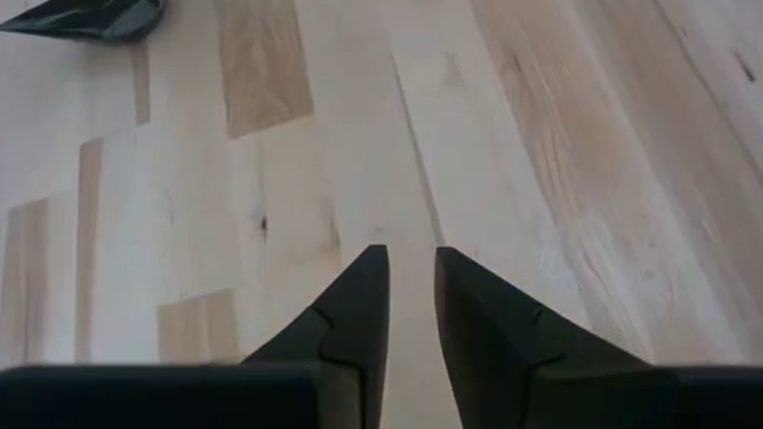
Along the gripper's axis, how far is the black teardrop mini shaped plate at (108, 14) ahead of the jaws? Answer in a sentence.
=> It's 8.1 in.
Lateral shift needed to align the end effector with the black teardrop mini shaped plate at (108, 14)? Tell me briefly.
=> Around 6.5 in to the left.
